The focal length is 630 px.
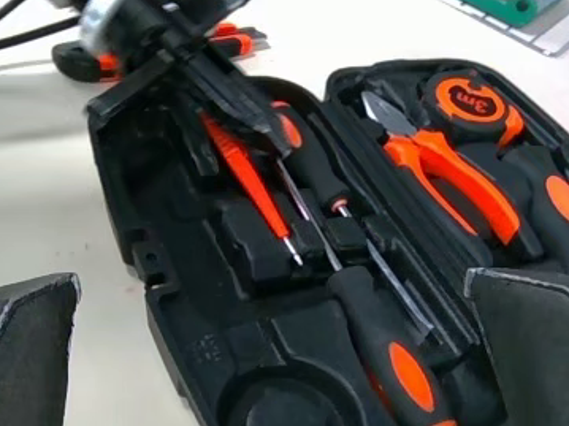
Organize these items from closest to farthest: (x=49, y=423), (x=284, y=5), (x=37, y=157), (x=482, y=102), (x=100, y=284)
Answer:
1. (x=49, y=423)
2. (x=100, y=284)
3. (x=37, y=157)
4. (x=482, y=102)
5. (x=284, y=5)

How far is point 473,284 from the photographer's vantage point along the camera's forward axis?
0.104m

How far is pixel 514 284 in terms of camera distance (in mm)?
90

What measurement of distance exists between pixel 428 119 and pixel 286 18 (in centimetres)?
16.6

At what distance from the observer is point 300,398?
24.7 centimetres

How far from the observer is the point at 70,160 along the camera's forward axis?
331 mm

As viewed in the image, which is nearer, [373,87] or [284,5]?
[373,87]

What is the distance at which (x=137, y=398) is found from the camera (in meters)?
0.242

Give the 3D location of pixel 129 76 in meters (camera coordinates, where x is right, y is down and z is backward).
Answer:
(-0.081, -0.071, -0.328)

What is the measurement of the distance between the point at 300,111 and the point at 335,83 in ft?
0.131

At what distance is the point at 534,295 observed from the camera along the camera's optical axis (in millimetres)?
84

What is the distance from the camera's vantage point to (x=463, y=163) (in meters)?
0.357

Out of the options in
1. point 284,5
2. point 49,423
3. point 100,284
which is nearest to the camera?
point 49,423

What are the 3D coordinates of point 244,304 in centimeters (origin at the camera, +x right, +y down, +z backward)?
(-1.8, 4.1, -27.7)

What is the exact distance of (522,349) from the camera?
8.8 cm

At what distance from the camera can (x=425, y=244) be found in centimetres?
31.4

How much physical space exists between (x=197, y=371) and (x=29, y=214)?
12.2 centimetres

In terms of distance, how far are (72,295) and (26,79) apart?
0.314 m

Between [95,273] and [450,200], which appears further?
[450,200]

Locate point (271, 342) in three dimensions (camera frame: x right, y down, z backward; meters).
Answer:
(-0.005, 0.055, -0.264)

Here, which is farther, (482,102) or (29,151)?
(482,102)

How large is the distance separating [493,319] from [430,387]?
0.581ft

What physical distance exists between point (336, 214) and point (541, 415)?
10.02 inches
